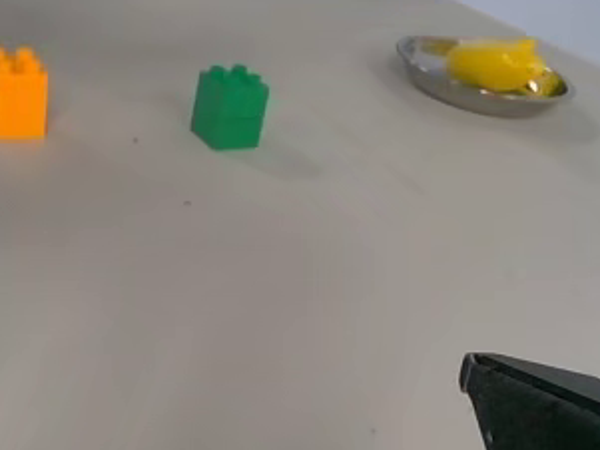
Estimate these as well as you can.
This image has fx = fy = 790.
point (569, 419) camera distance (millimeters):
84
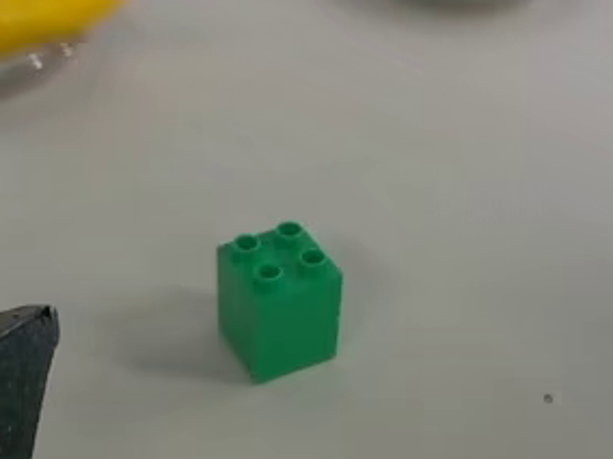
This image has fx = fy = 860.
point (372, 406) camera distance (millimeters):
267
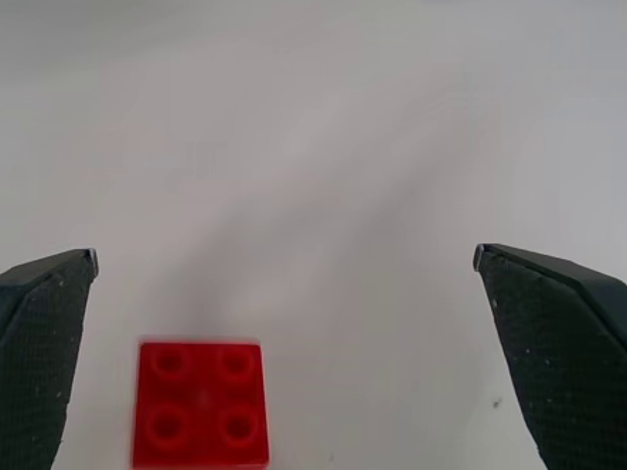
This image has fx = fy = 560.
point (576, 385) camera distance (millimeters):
77
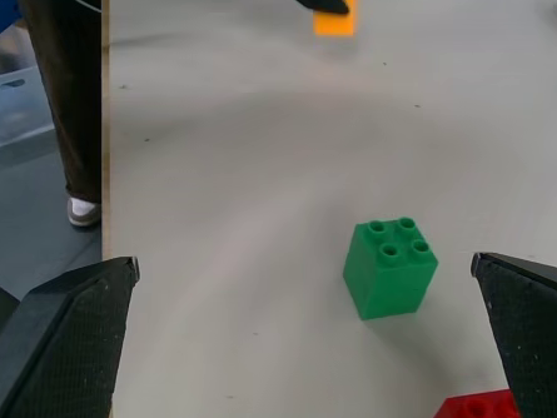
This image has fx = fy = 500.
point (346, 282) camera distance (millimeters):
256
